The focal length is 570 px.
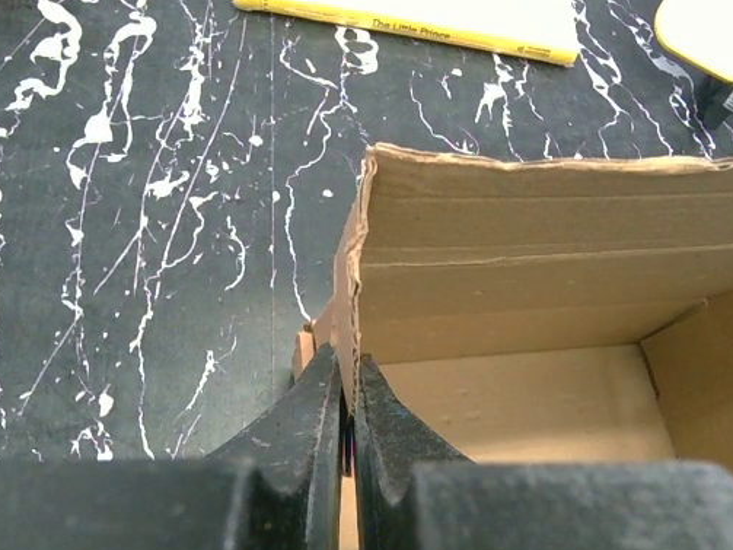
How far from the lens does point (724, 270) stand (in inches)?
7.95

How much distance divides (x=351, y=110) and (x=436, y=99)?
0.174 ft

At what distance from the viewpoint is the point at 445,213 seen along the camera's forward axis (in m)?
0.137

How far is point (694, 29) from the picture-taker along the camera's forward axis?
362 mm

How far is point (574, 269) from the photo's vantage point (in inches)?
7.15

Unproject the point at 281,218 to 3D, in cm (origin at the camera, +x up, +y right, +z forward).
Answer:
(2.8, -4.3, 28.8)

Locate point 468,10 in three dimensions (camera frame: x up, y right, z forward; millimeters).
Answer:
(166, 64, 365)

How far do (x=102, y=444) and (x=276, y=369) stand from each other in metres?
0.077

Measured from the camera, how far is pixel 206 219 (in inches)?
11.03

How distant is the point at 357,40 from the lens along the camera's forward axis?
353mm

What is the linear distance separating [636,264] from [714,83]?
27.7cm

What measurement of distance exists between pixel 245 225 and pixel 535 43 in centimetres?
22.1

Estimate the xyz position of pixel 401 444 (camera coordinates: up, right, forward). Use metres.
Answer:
(-0.025, 0.005, 0.085)

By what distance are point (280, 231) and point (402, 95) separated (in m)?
0.119

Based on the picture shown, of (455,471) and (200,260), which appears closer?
(455,471)

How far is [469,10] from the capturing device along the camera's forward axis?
36.5 centimetres

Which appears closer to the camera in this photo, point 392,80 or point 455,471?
point 455,471

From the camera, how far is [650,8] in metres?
0.423

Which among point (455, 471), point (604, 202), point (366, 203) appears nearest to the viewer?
point (455, 471)

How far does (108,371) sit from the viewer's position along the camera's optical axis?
9.44 inches

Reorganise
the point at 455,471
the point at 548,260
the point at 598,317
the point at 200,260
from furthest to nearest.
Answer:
1. the point at 200,260
2. the point at 598,317
3. the point at 548,260
4. the point at 455,471

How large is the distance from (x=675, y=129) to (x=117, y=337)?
0.353 m

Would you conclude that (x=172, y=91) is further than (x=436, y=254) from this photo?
Yes
